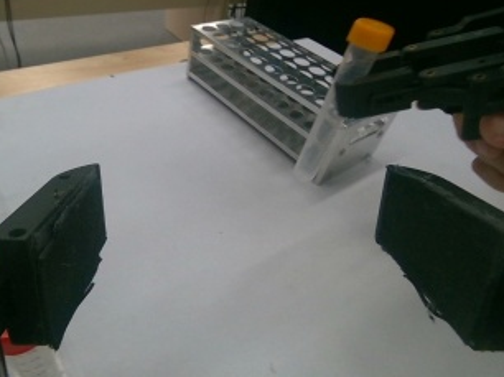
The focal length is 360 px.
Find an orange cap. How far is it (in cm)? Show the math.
Location: (369, 35)
Edges: (353, 27), (389, 42)
Apparent span = √((389 - 353)² + (42 - 27)²) = 39 px
Actual span ≈ 2.1 cm
Distance = focal length × actual span / apparent span = 360 × 2.1 / 39 = 19.4 cm
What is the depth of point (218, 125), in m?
0.423
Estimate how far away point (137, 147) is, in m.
0.376
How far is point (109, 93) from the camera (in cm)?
44.6
